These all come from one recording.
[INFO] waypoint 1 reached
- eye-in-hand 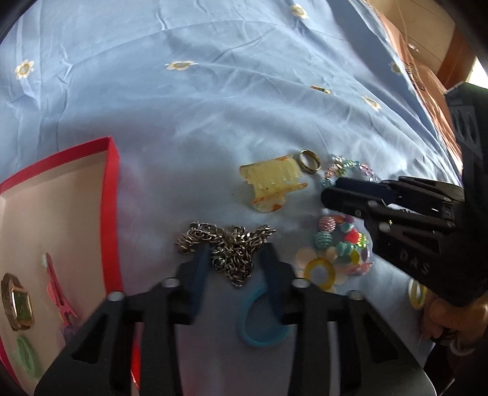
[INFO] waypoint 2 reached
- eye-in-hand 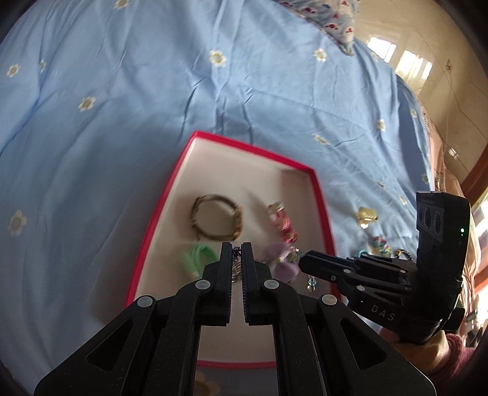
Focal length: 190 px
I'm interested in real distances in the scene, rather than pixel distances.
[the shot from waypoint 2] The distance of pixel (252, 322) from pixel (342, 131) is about 568 millimeters.
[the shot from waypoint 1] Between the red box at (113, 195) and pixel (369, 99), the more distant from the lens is pixel (369, 99).
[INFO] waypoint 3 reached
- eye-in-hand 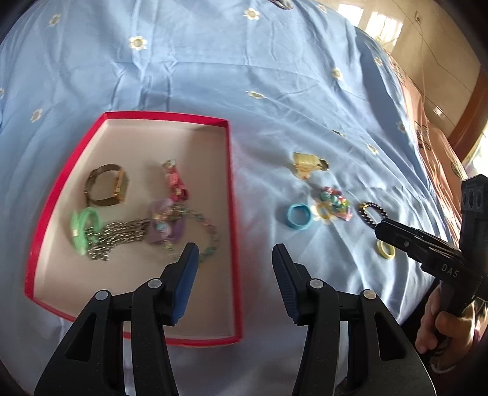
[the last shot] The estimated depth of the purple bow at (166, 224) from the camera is 173 millimeters.
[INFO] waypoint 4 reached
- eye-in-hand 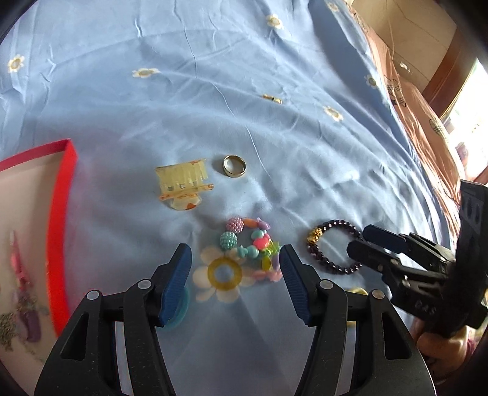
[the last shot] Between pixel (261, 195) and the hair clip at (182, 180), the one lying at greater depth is pixel (261, 195).
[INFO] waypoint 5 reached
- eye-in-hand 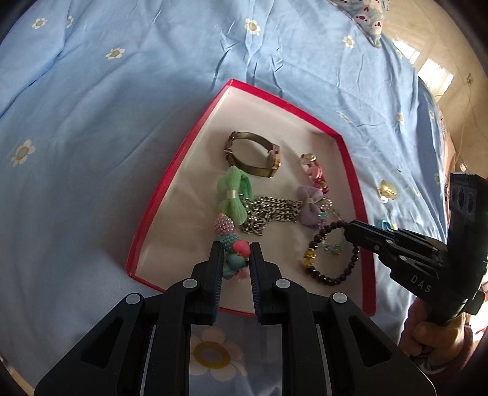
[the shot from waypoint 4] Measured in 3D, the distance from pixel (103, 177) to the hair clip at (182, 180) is 87 millimeters.
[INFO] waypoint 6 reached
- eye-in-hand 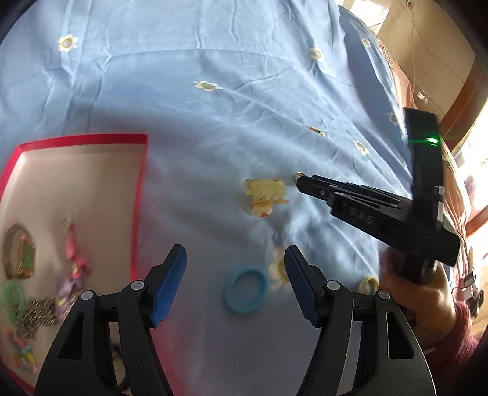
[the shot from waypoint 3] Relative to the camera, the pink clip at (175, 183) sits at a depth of 201 millimeters.
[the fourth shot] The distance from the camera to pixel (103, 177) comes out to 145 millimeters.
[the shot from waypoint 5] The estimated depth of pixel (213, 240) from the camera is 138 millimeters.
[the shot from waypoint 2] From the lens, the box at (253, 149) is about 291 millimeters away.
